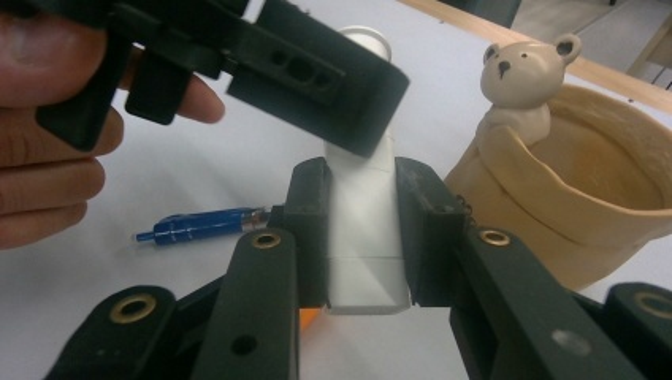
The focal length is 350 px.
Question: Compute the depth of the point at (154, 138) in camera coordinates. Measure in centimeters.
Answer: 23.0

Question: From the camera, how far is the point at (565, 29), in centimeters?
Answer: 209.3

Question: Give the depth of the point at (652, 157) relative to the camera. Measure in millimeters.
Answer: 137

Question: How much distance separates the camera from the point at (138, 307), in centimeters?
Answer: 5.5

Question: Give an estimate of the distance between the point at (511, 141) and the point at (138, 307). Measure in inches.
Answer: 4.9

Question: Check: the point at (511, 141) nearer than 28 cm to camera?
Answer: yes

